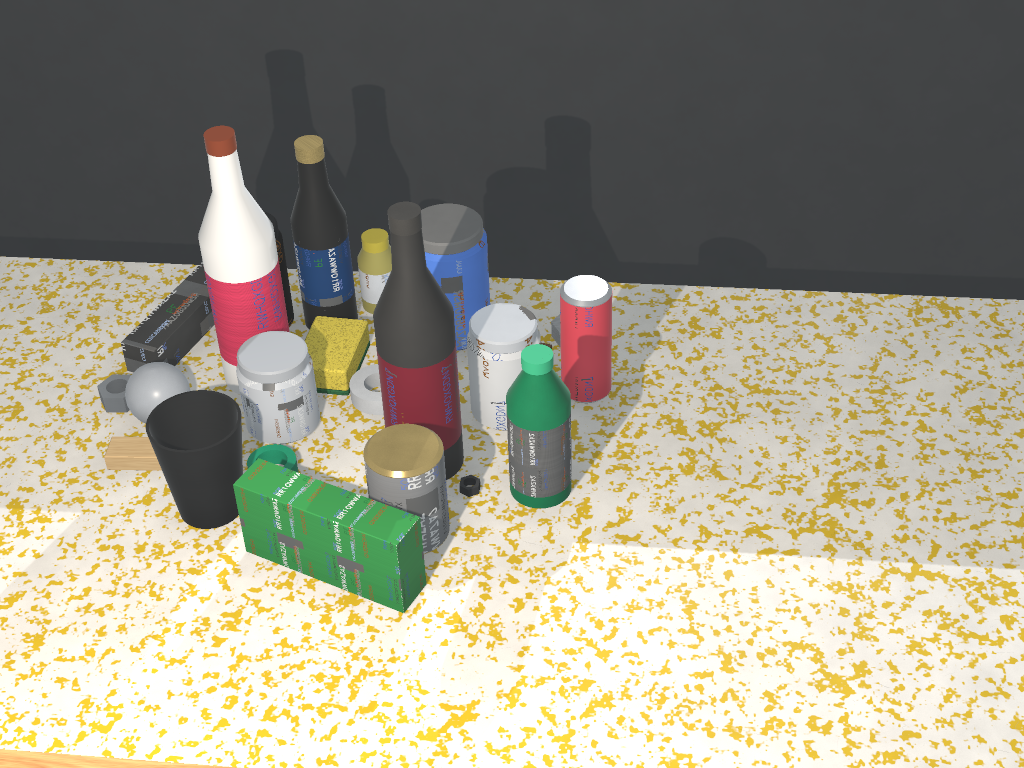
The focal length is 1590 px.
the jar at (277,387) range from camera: 1.59m
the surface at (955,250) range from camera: 2.10m
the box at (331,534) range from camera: 1.44m
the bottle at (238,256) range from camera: 1.59m
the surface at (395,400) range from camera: 1.52m
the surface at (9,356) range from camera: 1.77m
